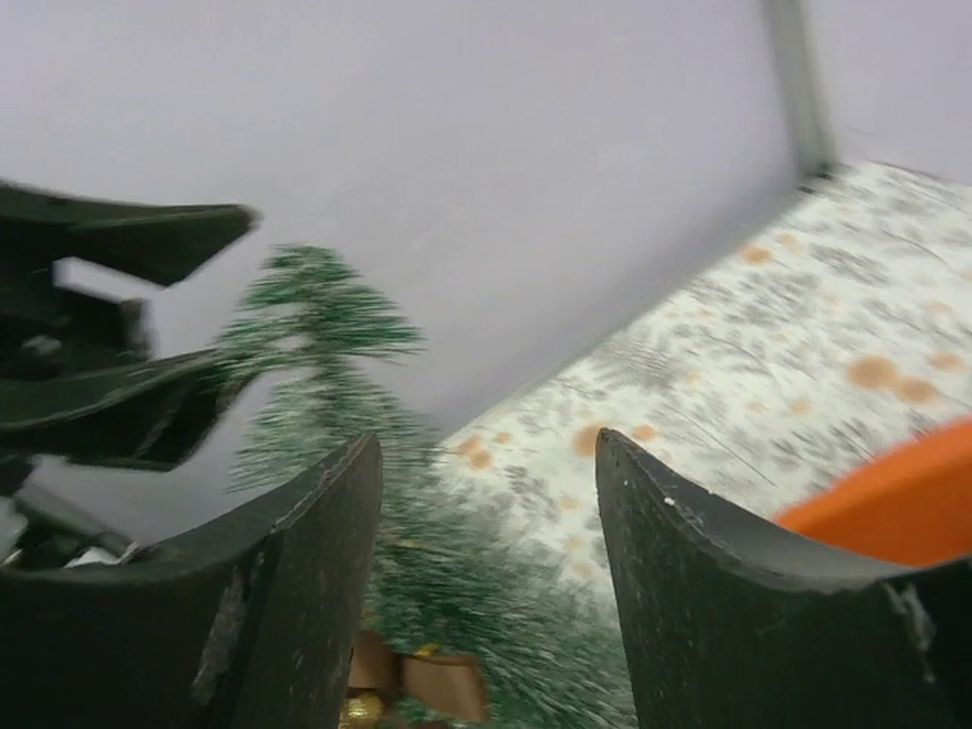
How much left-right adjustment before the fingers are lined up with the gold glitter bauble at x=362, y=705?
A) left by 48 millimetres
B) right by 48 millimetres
A) left by 48 millimetres
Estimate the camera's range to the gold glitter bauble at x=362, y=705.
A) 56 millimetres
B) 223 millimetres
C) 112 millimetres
B) 223 millimetres
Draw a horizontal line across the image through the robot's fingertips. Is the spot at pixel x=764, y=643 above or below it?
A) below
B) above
A) below
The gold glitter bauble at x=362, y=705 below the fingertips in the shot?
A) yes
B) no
A) yes
